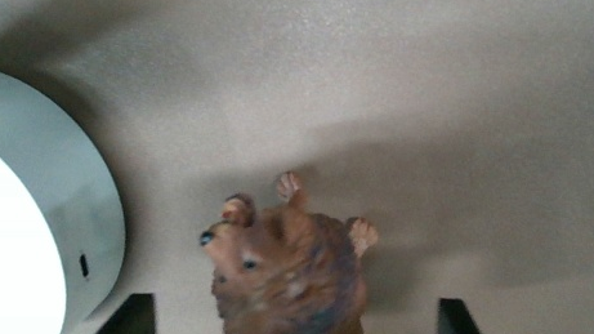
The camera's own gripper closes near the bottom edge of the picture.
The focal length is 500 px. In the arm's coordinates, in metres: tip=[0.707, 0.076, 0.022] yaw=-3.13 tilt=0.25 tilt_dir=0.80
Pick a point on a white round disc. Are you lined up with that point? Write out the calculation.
White round disc: pixel (1, 226)
Going straight down, the gripper lands at: (297, 329)
Gap right in the image ≈ -0.095 m
Gap up in the image ≈ 0.036 m
Image right, in the arm's axes = (cos(yaw), sin(yaw)) = (cos(-3.13), sin(-3.13)) = (-1.000, -0.012)
Image up, in the arm's axes = (-sin(yaw), cos(yaw)) = (0.012, -1.000)
Move = gap right × image right + gap up × image up = -0.095 × (-1.000, -0.012) + 0.036 × (0.012, -1.000) = (0.095, -0.035) m
Goal = tip + move = (0.707, 0.076) + (0.095, -0.035) = (0.802, 0.041) m
Distance to move = √(0.095² + (-0.035)²) = 0.101 m
Lined up (within 0.02 m)? 0.101 ≥ 0.02, so no
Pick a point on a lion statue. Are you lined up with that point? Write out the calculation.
Lion statue: pixel (291, 297)
Going straight down, the gripper lands at: (297, 329)
Gap right in the image ≈ 0.012 m
Gap up in the image ≈ 0.044 m
Image right, in the arm's axes = (cos(yaw), sin(yaw)) = (cos(-3.13), sin(-3.13)) = (-1.000, -0.012)
Image up, in the arm's axes = (-sin(yaw), cos(yaw)) = (0.012, -1.000)
Move = gap right × image right + gap up × image up = 0.012 × (-1.000, -0.012) + 0.044 × (0.012, -1.000) = (-0.011, -0.044) m
Goal = tip + move = (0.707, 0.076) + (-0.011, -0.044) = (0.696, 0.032) m
Distance to move = √((-0.011)² + (-0.044)²) = 0.045 m
Lined up (within 0.02 m)? 0.045 ≥ 0.02, so no
